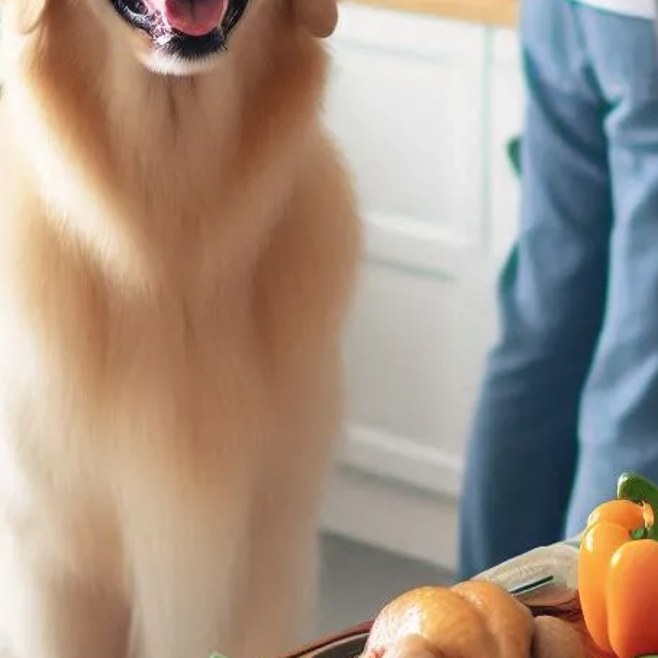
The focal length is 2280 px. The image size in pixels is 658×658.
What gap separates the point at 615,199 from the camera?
8.59 feet

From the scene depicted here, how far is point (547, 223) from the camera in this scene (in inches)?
105

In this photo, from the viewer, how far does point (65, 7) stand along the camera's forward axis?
2181mm

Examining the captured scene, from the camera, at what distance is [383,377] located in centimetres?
348

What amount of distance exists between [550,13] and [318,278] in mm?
486

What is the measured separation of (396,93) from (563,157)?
2.32 ft

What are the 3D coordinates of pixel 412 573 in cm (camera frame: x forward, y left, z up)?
(350, -13, -37)

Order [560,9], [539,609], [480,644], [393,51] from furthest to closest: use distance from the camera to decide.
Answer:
[393,51], [560,9], [539,609], [480,644]

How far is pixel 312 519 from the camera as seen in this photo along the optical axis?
2.42 metres

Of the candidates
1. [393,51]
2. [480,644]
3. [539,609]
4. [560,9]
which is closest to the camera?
[480,644]

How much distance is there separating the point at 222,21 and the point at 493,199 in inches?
46.2

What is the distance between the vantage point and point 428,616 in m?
1.23

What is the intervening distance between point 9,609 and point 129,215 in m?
0.45

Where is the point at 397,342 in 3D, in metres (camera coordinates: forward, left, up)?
(3.44, -0.10, -0.02)

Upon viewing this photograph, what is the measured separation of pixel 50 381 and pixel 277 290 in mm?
248

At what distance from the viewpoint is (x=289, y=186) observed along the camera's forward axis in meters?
2.29

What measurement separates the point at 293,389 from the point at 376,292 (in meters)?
1.13

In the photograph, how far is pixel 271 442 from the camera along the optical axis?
2.33 metres

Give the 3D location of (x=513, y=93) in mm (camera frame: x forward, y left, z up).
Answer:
(3150, -257, 327)

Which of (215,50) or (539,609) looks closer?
(539,609)

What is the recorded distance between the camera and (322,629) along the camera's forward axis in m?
3.11

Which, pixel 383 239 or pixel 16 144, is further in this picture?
pixel 383 239
